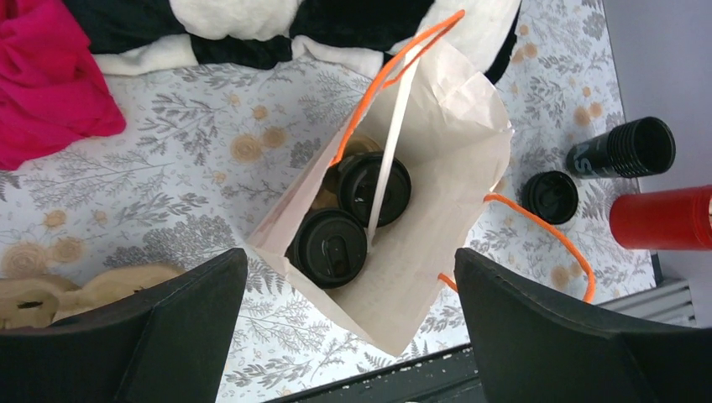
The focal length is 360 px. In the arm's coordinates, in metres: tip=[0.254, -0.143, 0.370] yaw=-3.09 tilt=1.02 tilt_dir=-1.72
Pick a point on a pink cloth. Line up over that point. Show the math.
Pink cloth: pixel (58, 105)
Spot straight below the gripper: (272, 247)
Offset right in the picture ~ -0.230 m
Offset up in the picture ~ 0.145 m
Picture right, in the arm's axes = (cos(yaw), sin(yaw)) = (cos(-3.09), sin(-3.09)) = (-0.999, -0.052)
Picture up, in the arm's axes = (-sin(yaw), cos(yaw)) = (0.052, -0.999)
Move = offset right * picture right + offset up * picture up = -0.230 * (-0.999, -0.052) + 0.145 * (0.052, -0.999) = (0.237, -0.133) m
Goal = tip + move = (0.254, -0.143) + (0.237, -0.133) = (0.491, -0.276) m
Length of the move = sqrt(0.237**2 + (-0.133)**2) = 0.272 m
Lined up to begin with (within 0.02 m)? 0.272 >= 0.02, so no
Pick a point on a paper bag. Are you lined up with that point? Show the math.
Paper bag: pixel (456, 129)
Spot straight below the gripper: (272, 247)
Offset right in the picture ~ 0.148 m
Offset up in the picture ~ 0.114 m
Picture right, in the arm's axes = (cos(yaw), sin(yaw)) = (cos(-3.09), sin(-3.09)) = (-0.999, -0.052)
Picture up, in the arm's axes = (-sin(yaw), cos(yaw)) = (0.052, -0.999)
Move = offset right * picture right + offset up * picture up = 0.148 * (-0.999, -0.052) + 0.114 * (0.052, -0.999) = (-0.142, -0.122) m
Goal = tip + move = (0.254, -0.143) + (-0.142, -0.122) = (0.112, -0.265) m
Length of the move = sqrt((-0.142)**2 + (-0.122)**2) = 0.187 m
Lined up (within 0.02 m)? 0.187 >= 0.02, so no
